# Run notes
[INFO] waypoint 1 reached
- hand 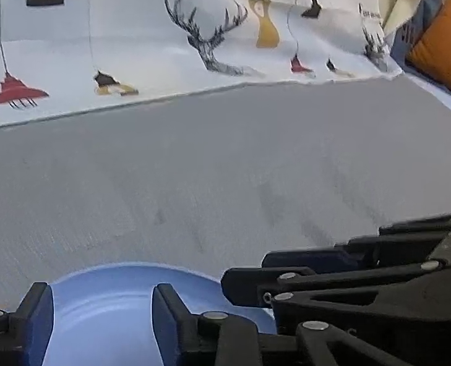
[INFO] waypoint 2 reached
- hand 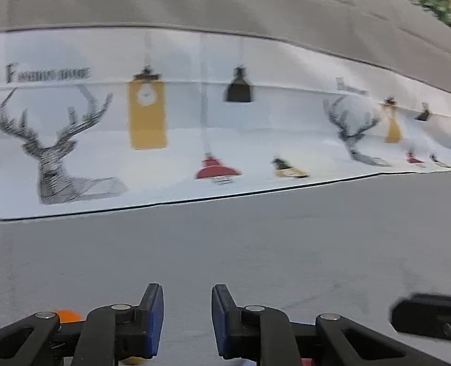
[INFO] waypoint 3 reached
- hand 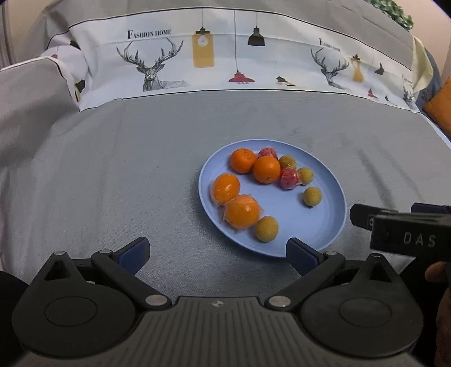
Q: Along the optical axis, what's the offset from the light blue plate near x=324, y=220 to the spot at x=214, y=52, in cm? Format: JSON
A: {"value_cm": 27.5}
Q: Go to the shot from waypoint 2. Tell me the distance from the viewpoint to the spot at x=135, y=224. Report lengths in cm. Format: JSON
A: {"value_cm": 41.2}
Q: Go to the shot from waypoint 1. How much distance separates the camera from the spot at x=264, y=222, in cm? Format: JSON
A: {"value_cm": 45.4}
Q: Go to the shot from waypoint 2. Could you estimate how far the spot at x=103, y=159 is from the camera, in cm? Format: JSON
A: {"value_cm": 49.6}
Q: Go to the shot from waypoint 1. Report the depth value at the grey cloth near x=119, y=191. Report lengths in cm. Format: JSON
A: {"value_cm": 43.0}
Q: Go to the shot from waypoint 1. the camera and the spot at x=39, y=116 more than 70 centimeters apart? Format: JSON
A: {"value": false}
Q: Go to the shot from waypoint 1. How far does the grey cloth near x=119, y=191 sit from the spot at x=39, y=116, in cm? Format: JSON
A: {"value_cm": 16.1}
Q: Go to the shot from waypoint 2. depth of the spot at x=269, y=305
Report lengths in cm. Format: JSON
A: {"value_cm": 33.9}
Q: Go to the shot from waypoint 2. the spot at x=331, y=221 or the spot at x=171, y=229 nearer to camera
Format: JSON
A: {"value": "spot at x=171, y=229"}
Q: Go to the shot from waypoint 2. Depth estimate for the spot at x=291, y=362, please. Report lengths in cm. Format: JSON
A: {"value_cm": 7.3}
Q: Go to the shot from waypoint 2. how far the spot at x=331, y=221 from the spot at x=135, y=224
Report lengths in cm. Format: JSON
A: {"value_cm": 28.4}
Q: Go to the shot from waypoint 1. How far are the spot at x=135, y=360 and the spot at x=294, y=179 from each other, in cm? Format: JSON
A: {"value_cm": 31.8}
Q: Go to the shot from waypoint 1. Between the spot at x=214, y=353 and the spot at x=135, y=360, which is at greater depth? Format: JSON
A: {"value": "spot at x=135, y=360"}
